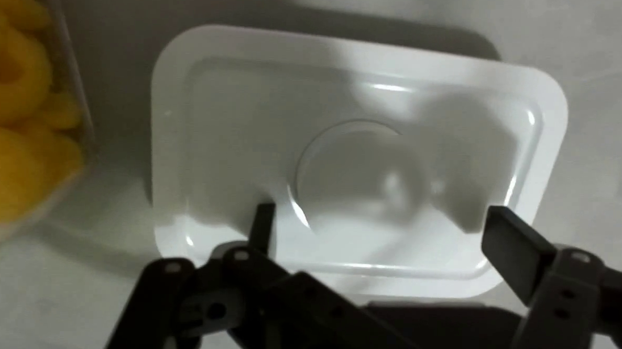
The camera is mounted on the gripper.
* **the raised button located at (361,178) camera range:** 17.7 cm
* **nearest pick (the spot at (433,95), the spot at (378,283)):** the spot at (433,95)
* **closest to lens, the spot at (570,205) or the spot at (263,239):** the spot at (263,239)
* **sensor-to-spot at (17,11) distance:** 12.6 cm
